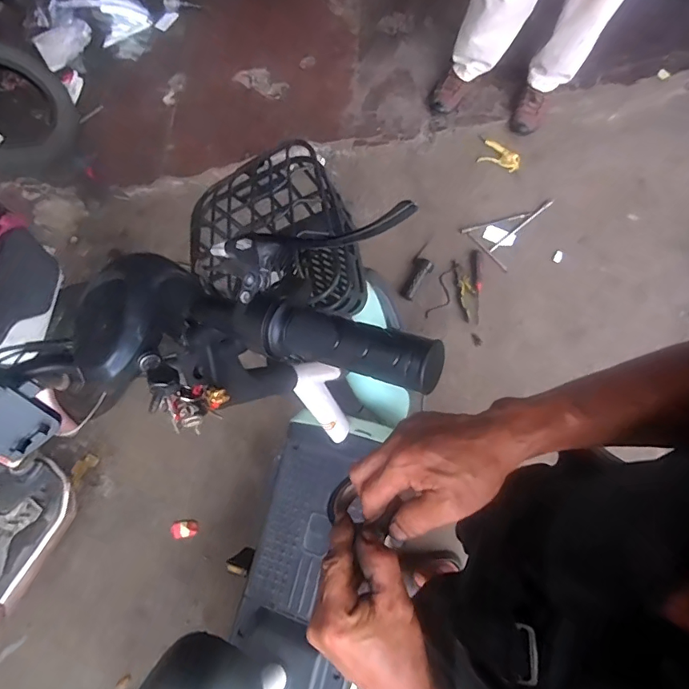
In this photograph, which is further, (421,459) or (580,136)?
(580,136)

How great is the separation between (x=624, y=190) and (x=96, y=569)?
1828mm

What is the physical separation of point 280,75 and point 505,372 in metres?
1.209

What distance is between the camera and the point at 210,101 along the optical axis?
1.575m

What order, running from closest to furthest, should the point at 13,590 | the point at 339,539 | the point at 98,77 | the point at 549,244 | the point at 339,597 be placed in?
the point at 339,597 → the point at 339,539 → the point at 13,590 → the point at 549,244 → the point at 98,77

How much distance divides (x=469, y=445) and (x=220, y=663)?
0.857 metres

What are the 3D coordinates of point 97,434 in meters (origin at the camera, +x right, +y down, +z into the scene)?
(-0.693, 0.253, 1.340)

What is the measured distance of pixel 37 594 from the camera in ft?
3.814

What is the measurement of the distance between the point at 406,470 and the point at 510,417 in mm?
88

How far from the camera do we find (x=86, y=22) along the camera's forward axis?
5.211 feet

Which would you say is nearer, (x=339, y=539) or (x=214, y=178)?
(x=339, y=539)

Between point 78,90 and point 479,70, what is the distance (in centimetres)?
129.9

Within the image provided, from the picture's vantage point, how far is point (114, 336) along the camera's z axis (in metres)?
0.448

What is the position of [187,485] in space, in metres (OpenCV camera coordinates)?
(-0.440, 0.395, 1.333)

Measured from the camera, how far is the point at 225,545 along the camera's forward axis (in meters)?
1.301

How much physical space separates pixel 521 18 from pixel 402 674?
1.465m

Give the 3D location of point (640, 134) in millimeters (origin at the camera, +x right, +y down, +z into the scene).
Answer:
(896, -634, 1446)

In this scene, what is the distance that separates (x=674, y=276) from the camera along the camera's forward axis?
4.538ft

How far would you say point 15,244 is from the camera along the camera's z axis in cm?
83.8

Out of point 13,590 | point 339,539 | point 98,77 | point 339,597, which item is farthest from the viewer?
point 98,77

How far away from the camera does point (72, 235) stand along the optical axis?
1.546 metres

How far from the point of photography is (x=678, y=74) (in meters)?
1.494

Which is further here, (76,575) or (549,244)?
(549,244)
